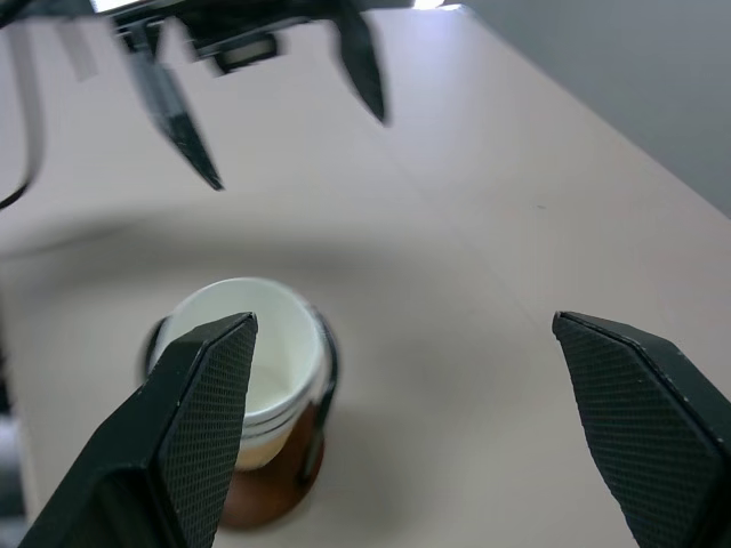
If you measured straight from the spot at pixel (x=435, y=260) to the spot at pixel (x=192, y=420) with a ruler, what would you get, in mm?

about 390 mm

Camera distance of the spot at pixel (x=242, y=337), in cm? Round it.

about 10 cm

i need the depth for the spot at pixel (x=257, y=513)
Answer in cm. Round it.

about 27 cm

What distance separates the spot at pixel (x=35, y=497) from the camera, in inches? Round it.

about 10 in

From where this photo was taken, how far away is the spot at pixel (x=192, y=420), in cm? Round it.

about 7 cm

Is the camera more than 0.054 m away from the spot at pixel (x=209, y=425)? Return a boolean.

true

